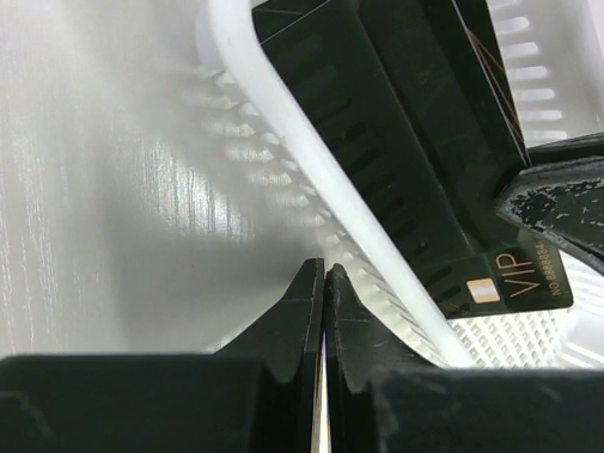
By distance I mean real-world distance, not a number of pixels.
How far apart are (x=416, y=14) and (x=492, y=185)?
0.168 feet

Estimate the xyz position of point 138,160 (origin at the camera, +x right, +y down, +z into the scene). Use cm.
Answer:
(-4.0, -1.6, 11.5)

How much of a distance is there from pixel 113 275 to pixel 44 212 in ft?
0.072

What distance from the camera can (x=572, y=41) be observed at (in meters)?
0.204

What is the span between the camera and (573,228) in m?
0.121

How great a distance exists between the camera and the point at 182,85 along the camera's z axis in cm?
11.6

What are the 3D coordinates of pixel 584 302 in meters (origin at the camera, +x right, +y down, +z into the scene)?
(0.158, 0.043, 0.255)

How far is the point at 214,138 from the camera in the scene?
12.4 cm

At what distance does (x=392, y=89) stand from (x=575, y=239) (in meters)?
0.065

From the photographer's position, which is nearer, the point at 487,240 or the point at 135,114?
the point at 135,114

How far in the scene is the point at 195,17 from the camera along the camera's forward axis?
0.115 m

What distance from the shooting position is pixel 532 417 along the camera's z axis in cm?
3.1

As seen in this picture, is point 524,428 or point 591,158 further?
point 591,158

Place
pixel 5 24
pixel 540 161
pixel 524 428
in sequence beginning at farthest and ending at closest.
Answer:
pixel 540 161 > pixel 5 24 > pixel 524 428

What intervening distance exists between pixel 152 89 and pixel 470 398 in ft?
0.342

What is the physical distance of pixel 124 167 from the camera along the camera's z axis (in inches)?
4.46

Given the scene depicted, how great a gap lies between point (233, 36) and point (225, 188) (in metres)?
0.044

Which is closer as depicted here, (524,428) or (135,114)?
(524,428)

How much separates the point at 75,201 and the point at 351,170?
0.067 meters

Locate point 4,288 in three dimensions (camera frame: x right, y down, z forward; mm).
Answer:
(-66, 14, 105)

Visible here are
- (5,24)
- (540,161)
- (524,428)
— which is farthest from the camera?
(540,161)

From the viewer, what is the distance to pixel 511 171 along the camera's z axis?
0.125 m

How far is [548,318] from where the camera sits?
0.241 metres
